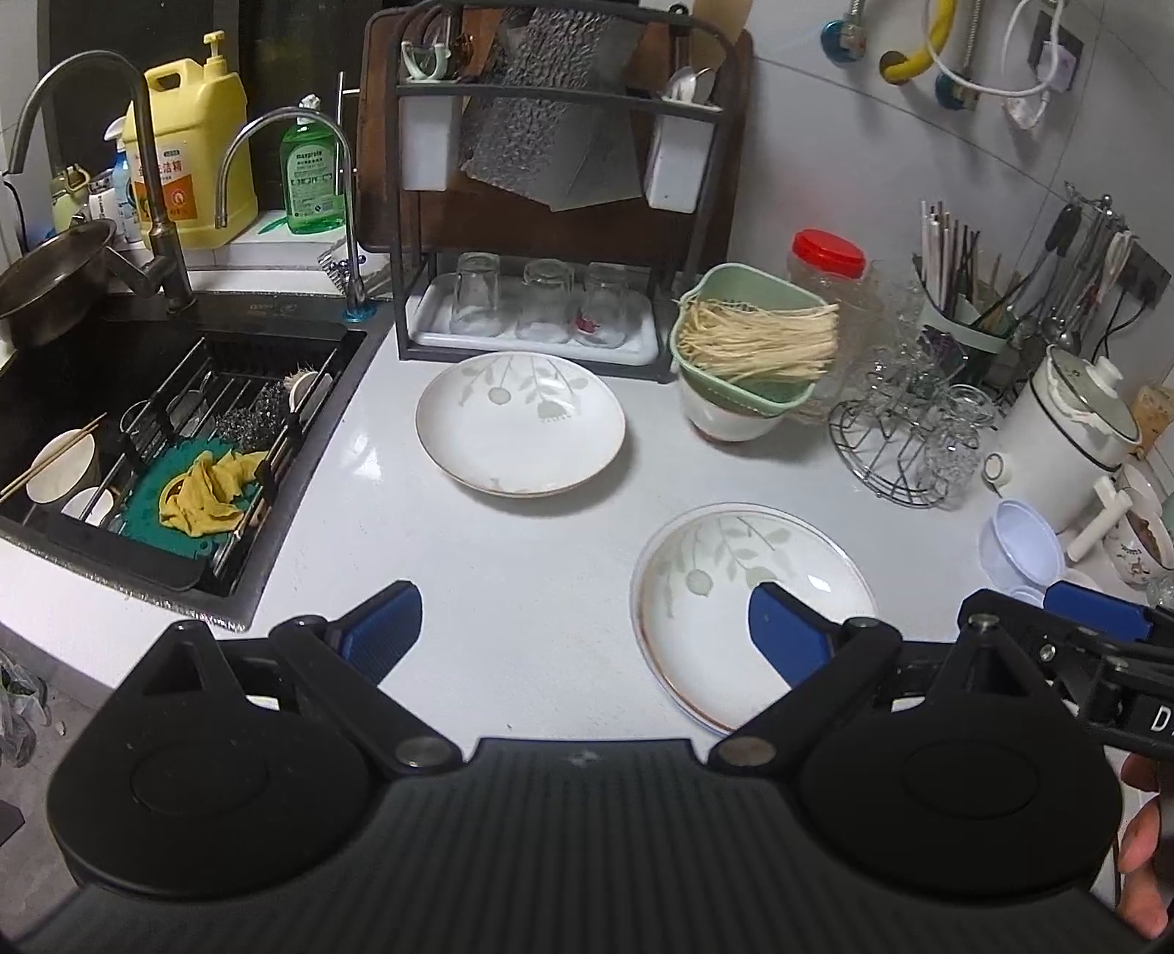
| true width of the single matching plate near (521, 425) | 185 millimeters. |
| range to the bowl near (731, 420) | 483 millimeters. |
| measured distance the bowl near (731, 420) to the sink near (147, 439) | 648 millimeters. |
